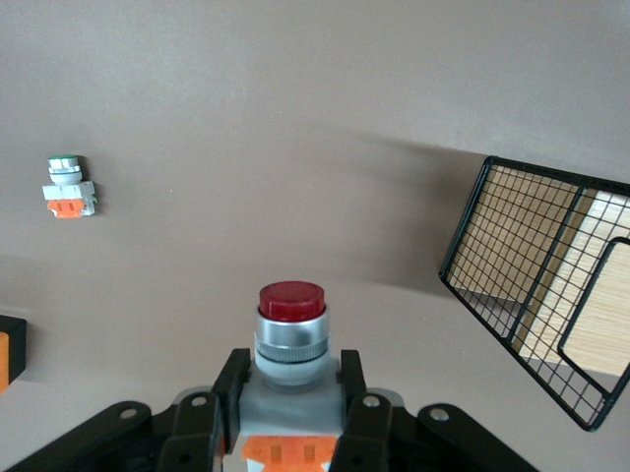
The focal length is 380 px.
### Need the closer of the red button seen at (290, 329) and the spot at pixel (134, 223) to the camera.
the red button seen at (290, 329)

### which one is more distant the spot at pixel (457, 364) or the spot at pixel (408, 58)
the spot at pixel (457, 364)

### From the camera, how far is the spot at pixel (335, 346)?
0.501 meters

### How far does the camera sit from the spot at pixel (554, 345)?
0.321 meters

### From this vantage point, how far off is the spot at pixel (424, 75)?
0.403 meters

